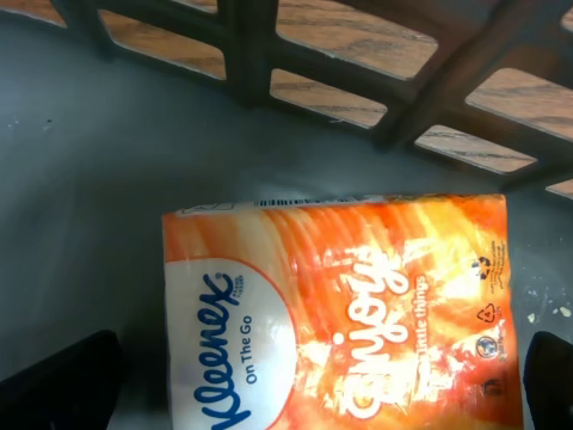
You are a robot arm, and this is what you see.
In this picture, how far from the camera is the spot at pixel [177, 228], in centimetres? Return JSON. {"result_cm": 7.7}
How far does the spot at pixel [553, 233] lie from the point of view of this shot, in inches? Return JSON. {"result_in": 4.1}
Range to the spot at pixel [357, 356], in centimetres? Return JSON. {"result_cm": 7.5}
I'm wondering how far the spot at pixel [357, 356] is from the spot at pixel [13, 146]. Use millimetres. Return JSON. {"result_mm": 105}
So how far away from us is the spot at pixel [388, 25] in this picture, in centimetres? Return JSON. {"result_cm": 14.4}
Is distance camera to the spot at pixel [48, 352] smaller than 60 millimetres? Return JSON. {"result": false}
